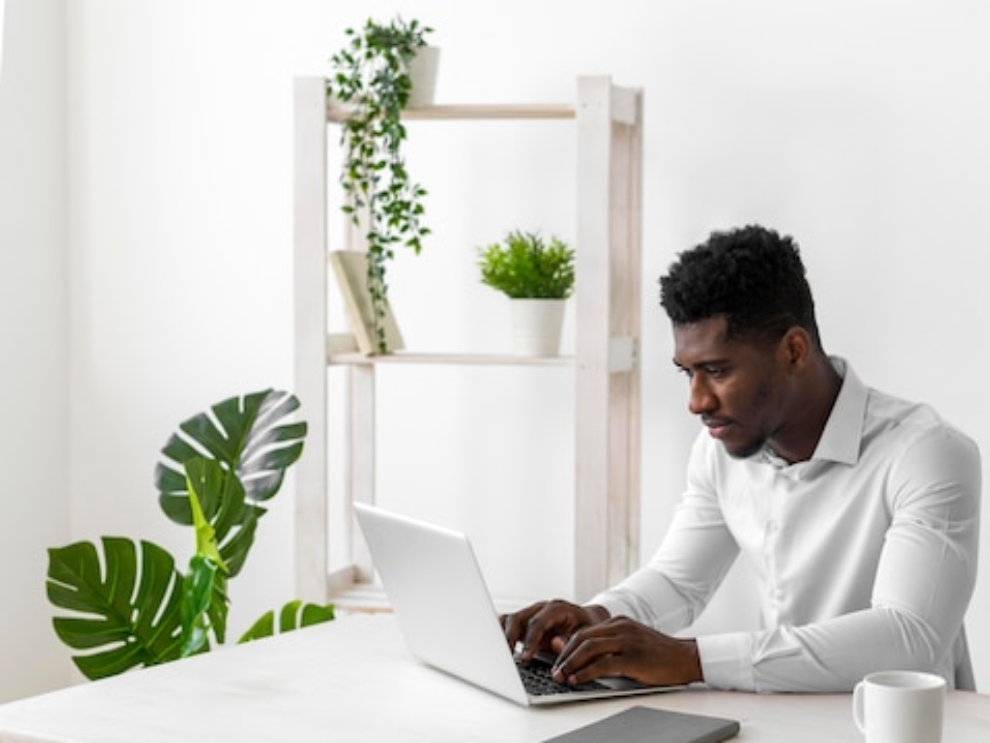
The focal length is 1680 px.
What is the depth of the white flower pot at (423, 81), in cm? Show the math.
Opposite edges: (426, 45), (420, 108)
Physical size ≈ 13.2 cm
Size in pixels = √((426 − 420)² + (108 − 45)²) = 63 px
Depth = focal length × physical size ÷ size in pixels = 1680 × 13.2 ÷ 63 = 352.0 cm
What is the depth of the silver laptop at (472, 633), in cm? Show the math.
Opposite edges: (358, 504), (621, 697)
Physical size ≈ 39.8 cm
Size in pixels = √((621 − 358)² + (697 − 504)²) = 326 px
Depth = focal length × physical size ÷ size in pixels = 1680 × 39.8 ÷ 326 = 205.1 cm
